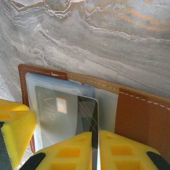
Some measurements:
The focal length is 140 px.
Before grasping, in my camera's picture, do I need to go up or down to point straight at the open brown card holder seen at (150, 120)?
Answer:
Up in the wrist-cam view.
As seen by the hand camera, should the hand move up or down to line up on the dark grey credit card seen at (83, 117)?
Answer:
Needs to go up.
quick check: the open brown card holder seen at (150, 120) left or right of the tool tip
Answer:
That's right.
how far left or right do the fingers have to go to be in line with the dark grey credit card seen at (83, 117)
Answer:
Best guess: 0.008 m to the left.
